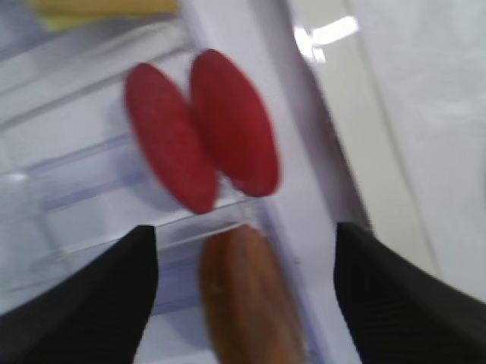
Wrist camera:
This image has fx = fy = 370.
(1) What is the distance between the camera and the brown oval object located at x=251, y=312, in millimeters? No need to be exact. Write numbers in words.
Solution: one hundred seventy-seven millimetres
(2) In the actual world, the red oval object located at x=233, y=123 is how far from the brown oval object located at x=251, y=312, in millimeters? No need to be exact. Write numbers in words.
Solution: ninety-one millimetres
